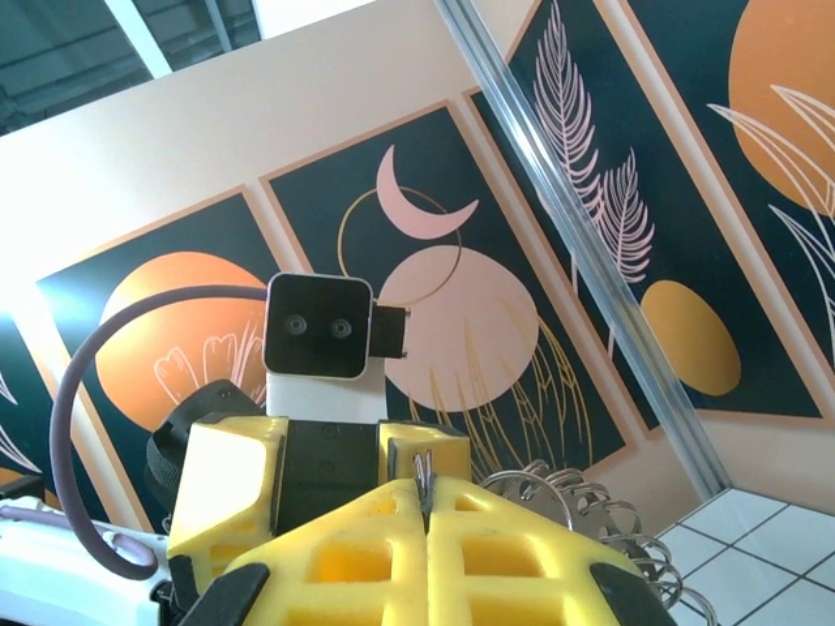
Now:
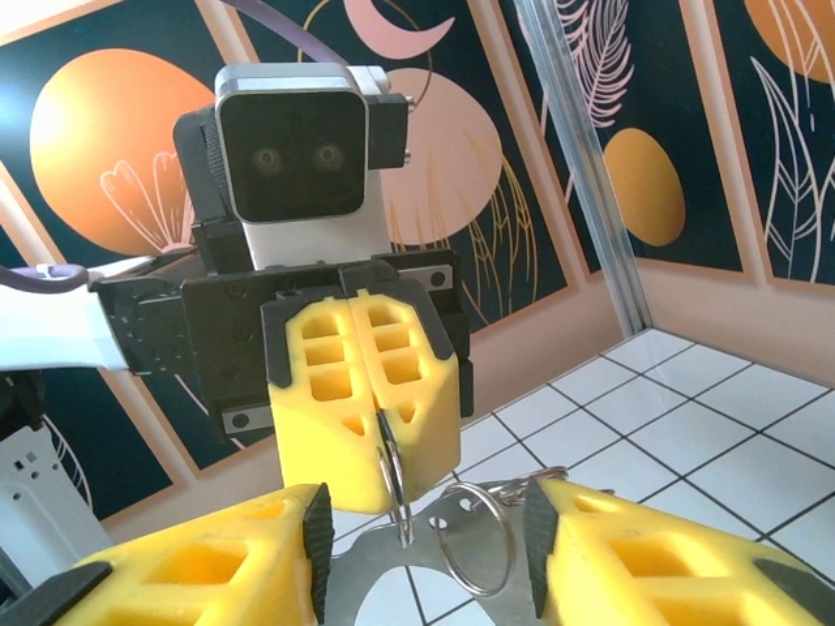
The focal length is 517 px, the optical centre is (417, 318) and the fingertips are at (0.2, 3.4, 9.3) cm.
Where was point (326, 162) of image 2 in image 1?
[340, 334]
